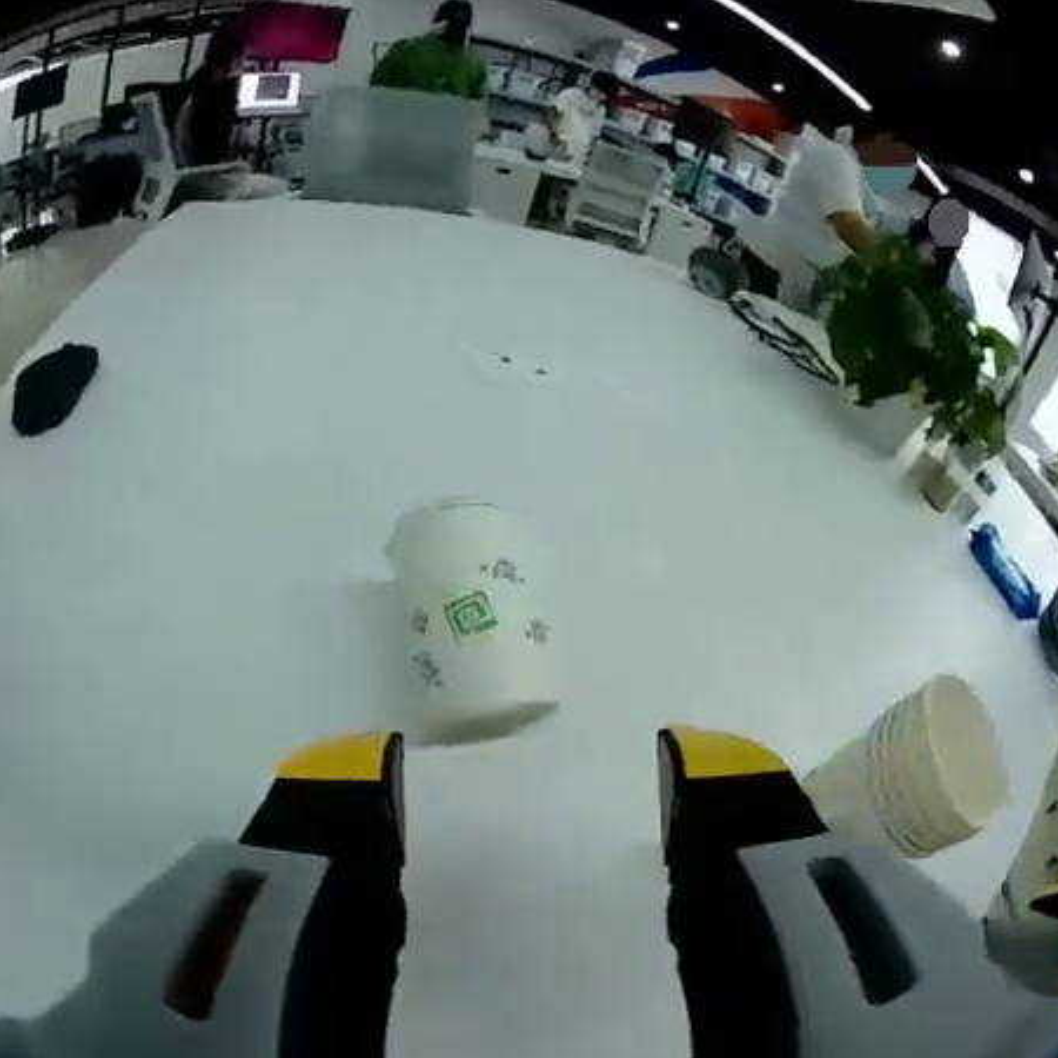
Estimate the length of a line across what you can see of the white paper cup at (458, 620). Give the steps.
True span ≈ 5.4 cm
Edges: (407, 630), (539, 606)
Apparent span = √((539 - 407)² + (630 - 606)²) = 134 px
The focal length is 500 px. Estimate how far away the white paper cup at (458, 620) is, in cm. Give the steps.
Depth = focal length · true span / apparent span = 500 · 5.4 / 134 = 20.1 cm
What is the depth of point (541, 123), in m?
3.486
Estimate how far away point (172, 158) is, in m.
1.021
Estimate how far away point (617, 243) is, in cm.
257.6
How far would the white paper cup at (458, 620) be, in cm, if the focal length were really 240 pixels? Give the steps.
Depth = focal length · true span / apparent span = 240 · 5.4 / 134 = 9.7 cm
